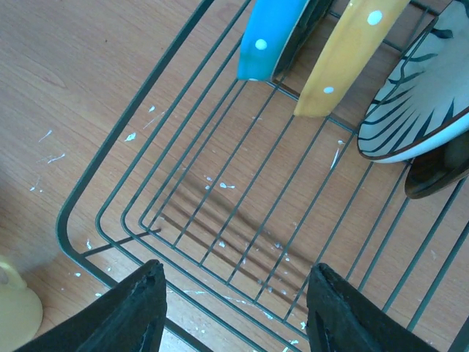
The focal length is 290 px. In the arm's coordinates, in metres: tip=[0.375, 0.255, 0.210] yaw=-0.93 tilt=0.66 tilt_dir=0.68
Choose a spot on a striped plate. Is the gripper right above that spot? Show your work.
Striped plate: pixel (418, 103)
Where the gripper would land: (245, 240)
Gap right in the image ≈ 0.142 m
Gap up in the image ≈ 0.111 m
Image right, in the arm's axes = (cos(yaw), sin(yaw)) = (cos(-0.93), sin(-0.93)) = (0.598, -0.802)
Image up, in the arm's axes = (-sin(yaw), cos(yaw)) = (0.802, 0.598)
Move = gap right × image right + gap up × image up = 0.142 × (0.598, -0.802) + 0.111 × (0.802, 0.598) = (0.174, -0.048) m
Target = tip + move = (0.375, 0.255) + (0.174, -0.048) = (0.549, 0.207) m
Length of the move = √(0.174² + (-0.048)²) = 0.180 m
Lined up (within 0.02 m)? 0.180 ≥ 0.02, so no
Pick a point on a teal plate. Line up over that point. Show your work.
Teal plate: pixel (267, 37)
Where the gripper would land: (245, 240)
Gap right in the image ≈ 0.018 m
Gap up in the image ≈ 0.133 m
Image right, in the arm's axes = (cos(yaw), sin(yaw)) = (cos(-0.93), sin(-0.93)) = (0.598, -0.802)
Image up, in the arm's axes = (-sin(yaw), cos(yaw)) = (0.802, 0.598)
Move = gap right × image right + gap up × image up = 0.018 × (0.598, -0.802) + 0.133 × (0.802, 0.598) = (0.117, 0.065) m
Target = tip + move = (0.375, 0.255) + (0.117, 0.065) = (0.492, 0.320) m
Length of the move = √(0.117² + 0.065²) = 0.134 m
Lined up before the move (within 0.02 m)? 0.134 ≥ 0.02, so no
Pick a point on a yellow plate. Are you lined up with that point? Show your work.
Yellow plate: pixel (344, 55)
Where the gripper would land: (245, 240)
Gap right in the image ≈ 0.059 m
Gap up in the image ≈ 0.109 m
Image right, in the arm's axes = (cos(yaw), sin(yaw)) = (cos(-0.93), sin(-0.93)) = (0.598, -0.802)
Image up, in the arm's axes = (-sin(yaw), cos(yaw)) = (0.802, 0.598)
Move = gap right × image right + gap up × image up = 0.059 × (0.598, -0.802) + 0.109 × (0.802, 0.598) = (0.123, 0.018) m
Target = tip + move = (0.375, 0.255) + (0.123, 0.018) = (0.498, 0.273) m
Length of the move = √(0.123² + 0.018²) = 0.124 m
Lined up (within 0.02 m)? 0.124 ≥ 0.02, so no
